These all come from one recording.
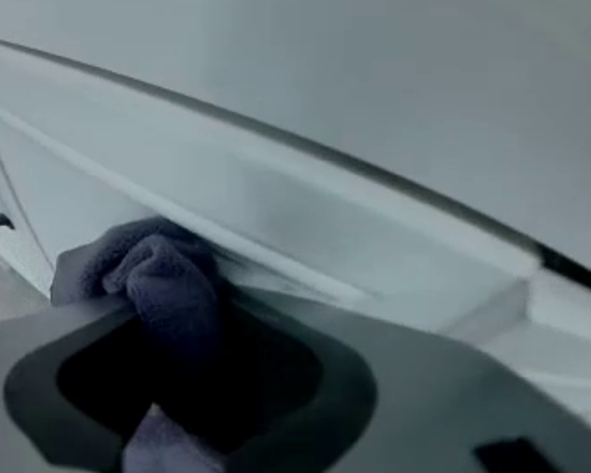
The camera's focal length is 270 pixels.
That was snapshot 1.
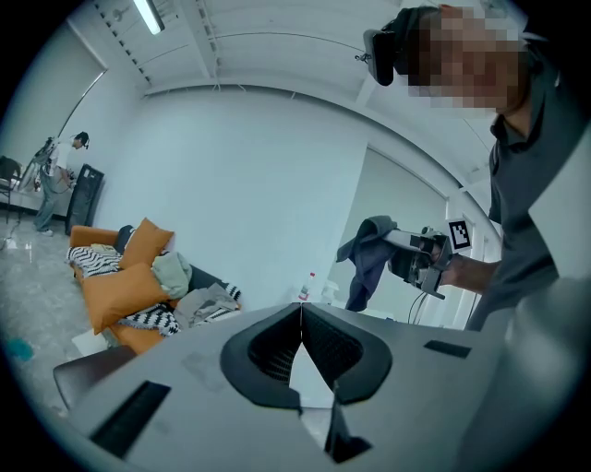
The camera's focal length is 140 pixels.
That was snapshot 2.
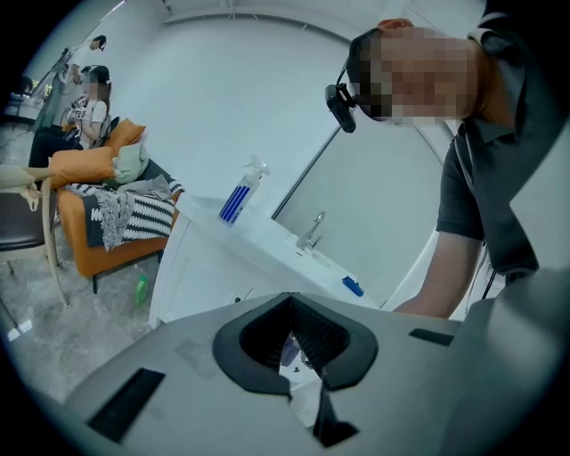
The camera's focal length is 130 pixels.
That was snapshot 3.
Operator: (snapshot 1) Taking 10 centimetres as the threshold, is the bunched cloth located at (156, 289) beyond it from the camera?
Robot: No.
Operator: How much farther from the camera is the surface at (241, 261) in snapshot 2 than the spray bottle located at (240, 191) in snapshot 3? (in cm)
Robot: 64.3 centimetres.
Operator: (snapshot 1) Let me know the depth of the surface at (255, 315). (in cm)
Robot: About 9.4 centimetres.
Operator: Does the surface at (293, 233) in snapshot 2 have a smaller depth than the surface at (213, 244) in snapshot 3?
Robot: No.
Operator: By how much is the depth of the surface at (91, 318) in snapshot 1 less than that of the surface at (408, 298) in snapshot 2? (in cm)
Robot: 122.8 centimetres.
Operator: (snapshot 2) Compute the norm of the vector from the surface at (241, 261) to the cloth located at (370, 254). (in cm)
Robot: About 101.0 centimetres.
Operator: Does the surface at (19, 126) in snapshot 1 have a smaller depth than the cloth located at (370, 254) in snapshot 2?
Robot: Yes.
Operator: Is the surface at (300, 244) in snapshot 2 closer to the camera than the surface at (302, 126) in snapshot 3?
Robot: No.
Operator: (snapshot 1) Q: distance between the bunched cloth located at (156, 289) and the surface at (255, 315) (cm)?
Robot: About 3.4 centimetres.
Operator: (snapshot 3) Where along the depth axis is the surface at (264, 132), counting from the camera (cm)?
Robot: About 75.8 centimetres.
